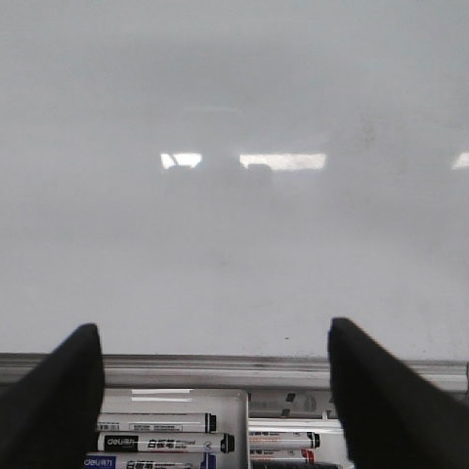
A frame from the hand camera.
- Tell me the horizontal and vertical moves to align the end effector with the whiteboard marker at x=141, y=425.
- 63 millimeters to the left, 235 millimeters down
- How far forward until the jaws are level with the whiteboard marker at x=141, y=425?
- 228 millimeters
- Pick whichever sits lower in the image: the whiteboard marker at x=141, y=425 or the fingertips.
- the whiteboard marker at x=141, y=425
